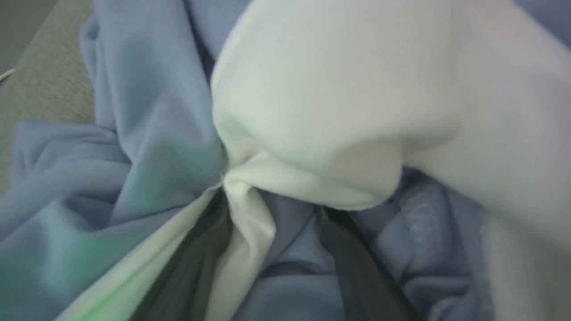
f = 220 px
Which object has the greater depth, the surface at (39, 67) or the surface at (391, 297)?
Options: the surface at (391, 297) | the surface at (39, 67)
the surface at (39, 67)
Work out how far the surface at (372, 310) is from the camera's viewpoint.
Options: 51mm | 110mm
51mm
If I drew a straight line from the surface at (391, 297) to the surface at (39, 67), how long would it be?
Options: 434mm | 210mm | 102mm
210mm
